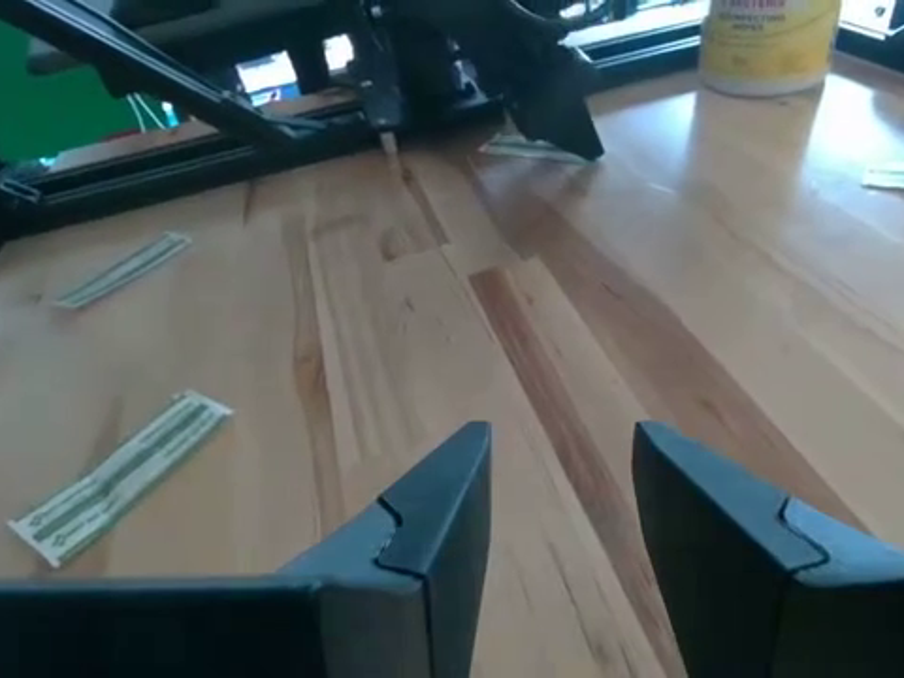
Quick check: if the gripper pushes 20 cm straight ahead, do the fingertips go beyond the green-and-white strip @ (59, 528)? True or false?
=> True.
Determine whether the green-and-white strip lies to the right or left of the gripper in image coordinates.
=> Left.
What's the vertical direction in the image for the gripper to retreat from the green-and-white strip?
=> Up.
